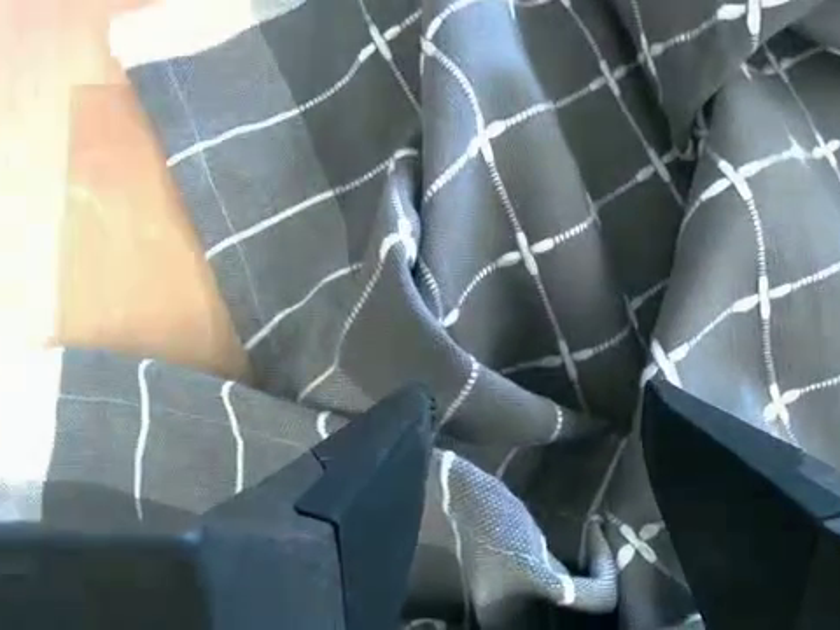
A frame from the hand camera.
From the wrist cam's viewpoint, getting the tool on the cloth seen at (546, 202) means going up.
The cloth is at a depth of 14.9 cm.
